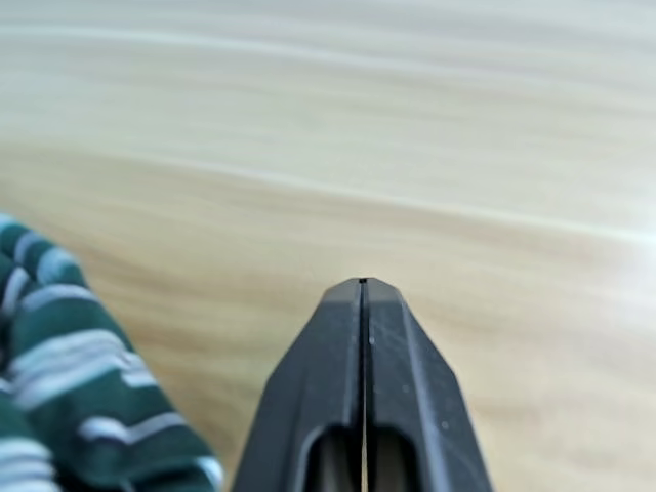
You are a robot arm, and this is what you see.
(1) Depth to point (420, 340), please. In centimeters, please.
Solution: 6.5 cm
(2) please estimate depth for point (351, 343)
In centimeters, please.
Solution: 6.4 cm
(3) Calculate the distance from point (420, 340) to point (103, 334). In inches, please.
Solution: 3.9 in
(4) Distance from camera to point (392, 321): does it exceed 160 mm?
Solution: No
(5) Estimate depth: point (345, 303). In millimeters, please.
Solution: 74 mm
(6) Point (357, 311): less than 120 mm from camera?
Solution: Yes
